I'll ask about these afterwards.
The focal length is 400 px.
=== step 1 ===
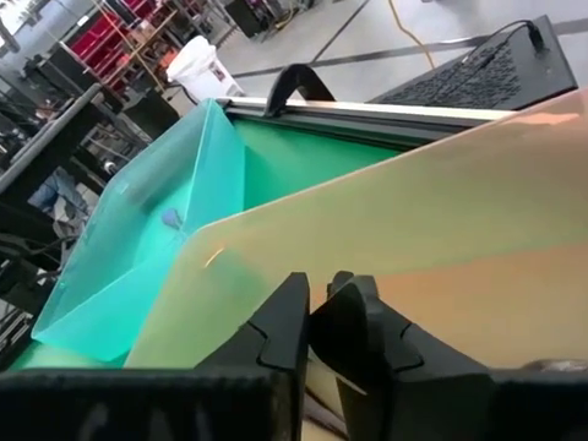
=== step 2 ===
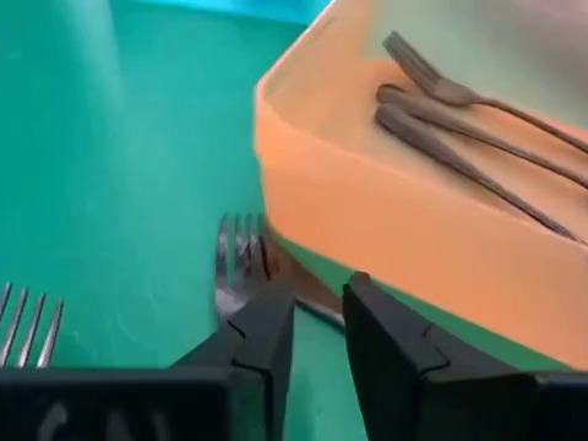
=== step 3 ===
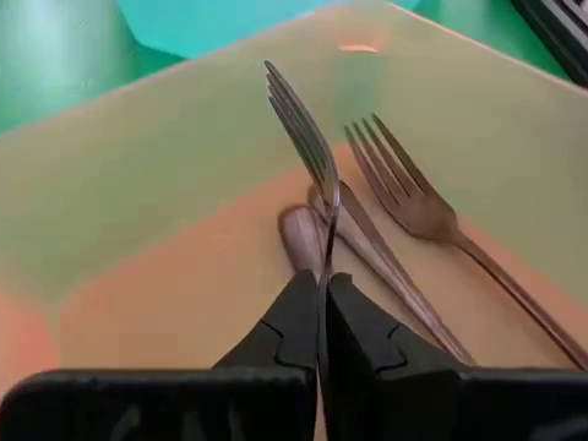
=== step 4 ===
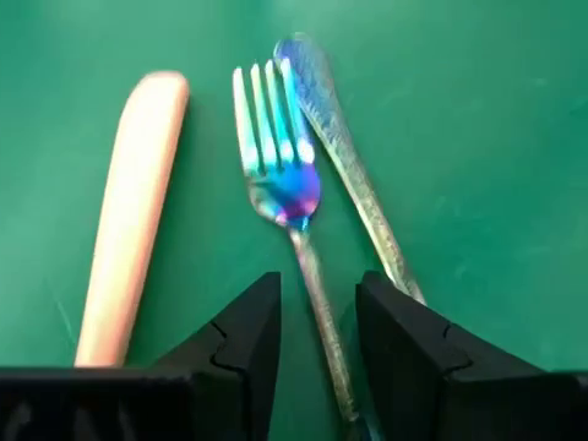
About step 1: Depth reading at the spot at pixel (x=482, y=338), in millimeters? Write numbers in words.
One hundred seventy-nine millimetres.
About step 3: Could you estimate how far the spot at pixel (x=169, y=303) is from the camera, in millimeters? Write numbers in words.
One hundred sixty-eight millimetres.
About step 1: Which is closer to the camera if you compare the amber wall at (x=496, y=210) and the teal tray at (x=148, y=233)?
The amber wall.
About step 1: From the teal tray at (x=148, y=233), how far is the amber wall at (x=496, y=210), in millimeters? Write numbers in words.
Four hundred eighteen millimetres.
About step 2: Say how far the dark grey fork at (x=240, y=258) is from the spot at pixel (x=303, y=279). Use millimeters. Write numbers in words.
Twenty-eight millimetres.
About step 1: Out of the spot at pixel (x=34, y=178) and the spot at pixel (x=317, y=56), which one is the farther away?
The spot at pixel (x=317, y=56).
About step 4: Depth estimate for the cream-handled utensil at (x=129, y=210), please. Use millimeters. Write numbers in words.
One hundred six millimetres.
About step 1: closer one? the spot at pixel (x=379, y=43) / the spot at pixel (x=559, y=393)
The spot at pixel (x=559, y=393).
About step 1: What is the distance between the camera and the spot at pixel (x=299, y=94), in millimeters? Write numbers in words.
Four hundred sixty-four millimetres.
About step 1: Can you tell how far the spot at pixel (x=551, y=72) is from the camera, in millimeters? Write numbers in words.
Six hundred thirty-five millimetres.
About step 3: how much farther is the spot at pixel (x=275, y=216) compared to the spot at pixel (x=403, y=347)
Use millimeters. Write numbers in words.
One hundred thirty millimetres.
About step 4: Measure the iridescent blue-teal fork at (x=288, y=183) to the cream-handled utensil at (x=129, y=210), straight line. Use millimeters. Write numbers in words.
Forty-five millimetres.
